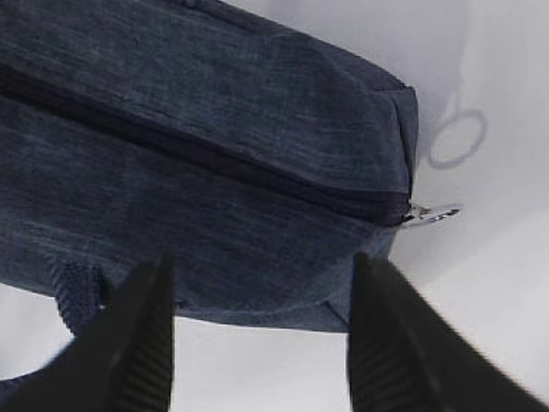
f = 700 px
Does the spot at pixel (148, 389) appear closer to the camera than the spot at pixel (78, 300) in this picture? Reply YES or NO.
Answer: YES
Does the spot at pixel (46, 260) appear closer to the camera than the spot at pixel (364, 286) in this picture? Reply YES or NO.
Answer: NO
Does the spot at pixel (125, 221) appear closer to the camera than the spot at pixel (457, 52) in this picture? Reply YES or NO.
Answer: YES
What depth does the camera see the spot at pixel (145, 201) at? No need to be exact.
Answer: Maybe 22cm.
